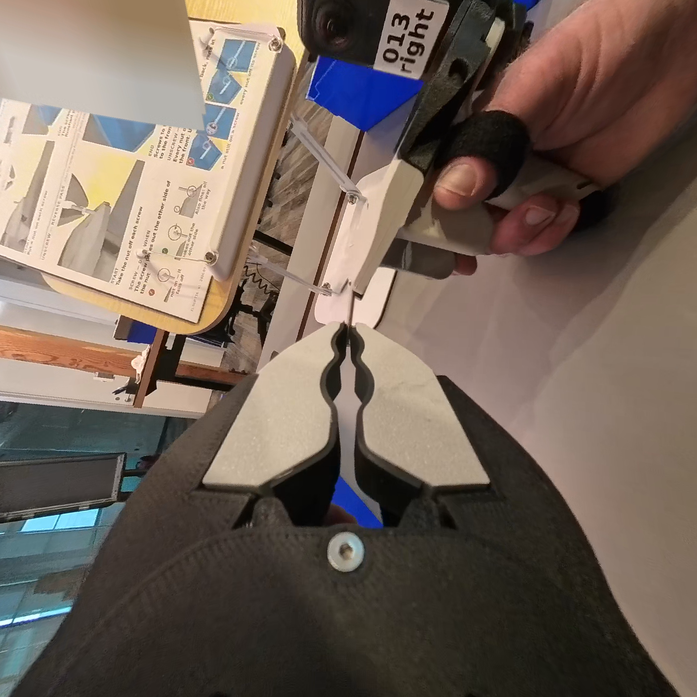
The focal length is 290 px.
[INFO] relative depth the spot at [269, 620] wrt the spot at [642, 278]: -11.6 centimetres
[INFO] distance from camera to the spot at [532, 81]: 11.9 centimetres
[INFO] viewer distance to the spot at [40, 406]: 381.2 centimetres
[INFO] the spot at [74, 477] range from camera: 94.7 centimetres
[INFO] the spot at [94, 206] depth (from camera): 30.2 centimetres
